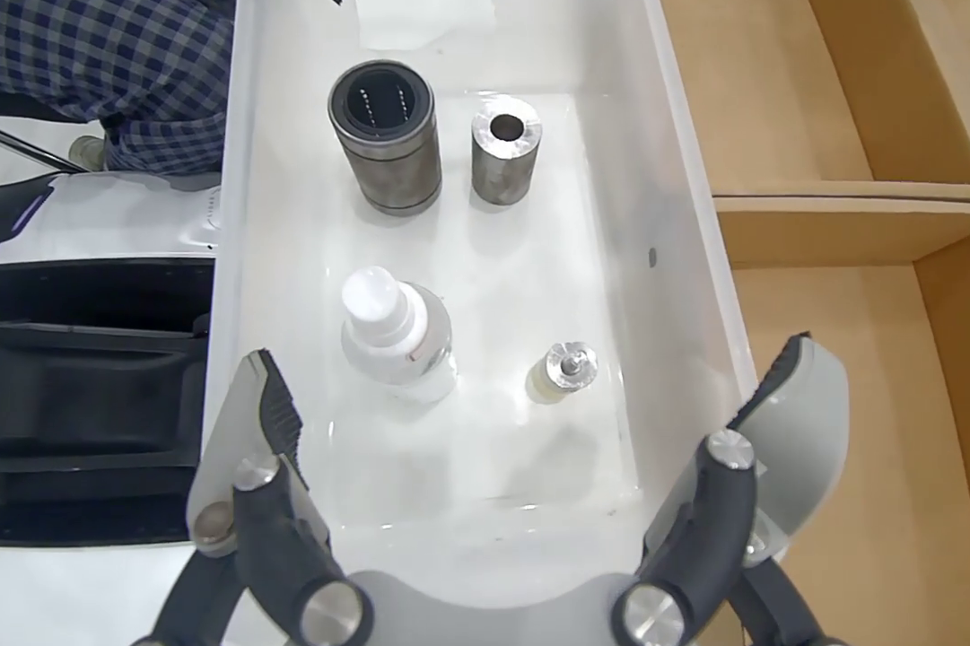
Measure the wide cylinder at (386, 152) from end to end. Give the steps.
Real span: about 8.0 cm
Edges: (376, 60), (393, 213)
Apparent span = sqrt((393 - 376)^2 + (213 - 60)^2) = 154 px
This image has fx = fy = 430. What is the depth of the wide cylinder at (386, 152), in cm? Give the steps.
Distance = focal length * real span / apparent span = 430 * 8.0 / 154 = 22.3 cm
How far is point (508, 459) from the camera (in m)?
0.240
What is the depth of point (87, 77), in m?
0.386
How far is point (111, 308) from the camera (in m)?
0.551
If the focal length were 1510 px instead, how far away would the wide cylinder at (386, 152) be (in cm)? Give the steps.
Distance = focal length * real span / apparent span = 1510 * 8.0 / 154 = 78.4 cm
